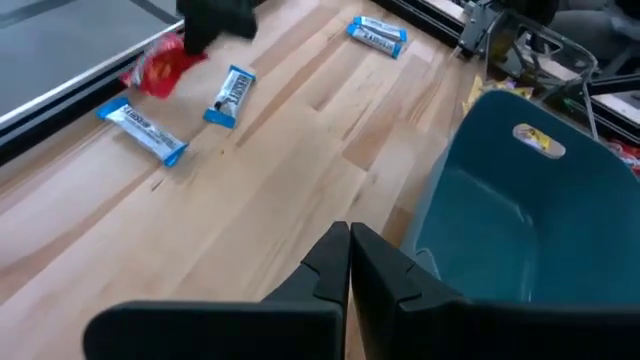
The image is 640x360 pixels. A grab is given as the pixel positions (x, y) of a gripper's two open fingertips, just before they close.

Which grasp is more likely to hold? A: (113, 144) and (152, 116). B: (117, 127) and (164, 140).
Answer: A

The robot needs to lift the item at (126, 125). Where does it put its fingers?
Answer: [[121, 147], [159, 121]]

